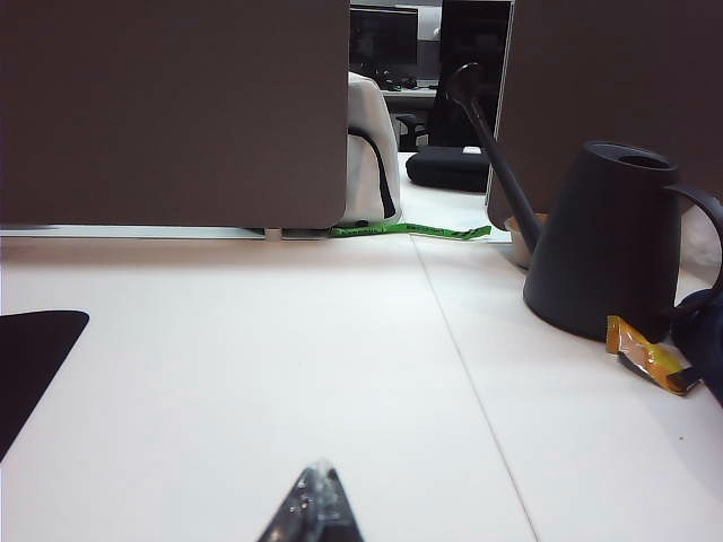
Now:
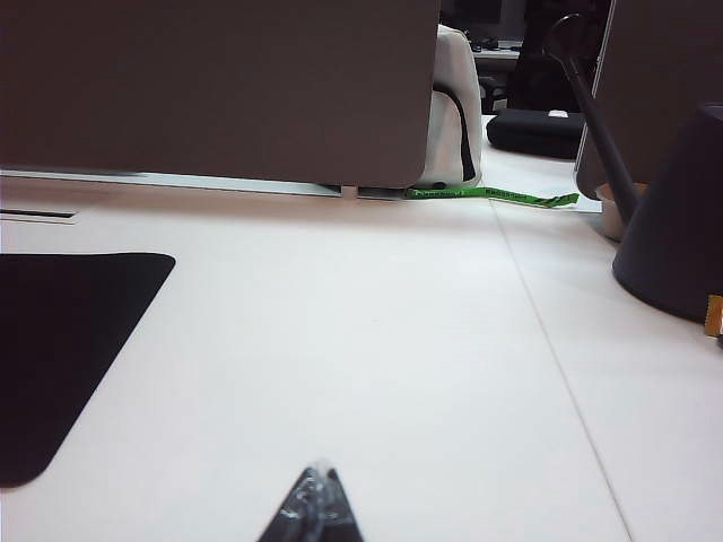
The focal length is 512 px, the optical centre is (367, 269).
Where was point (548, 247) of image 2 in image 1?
[465, 278]
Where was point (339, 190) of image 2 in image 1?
[263, 232]
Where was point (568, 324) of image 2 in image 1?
[485, 352]
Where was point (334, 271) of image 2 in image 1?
[259, 315]
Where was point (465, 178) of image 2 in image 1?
[386, 216]
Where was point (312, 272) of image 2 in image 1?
[236, 318]
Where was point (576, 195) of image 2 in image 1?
[489, 227]
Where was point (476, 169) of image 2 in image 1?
[396, 207]
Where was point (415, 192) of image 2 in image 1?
[338, 231]
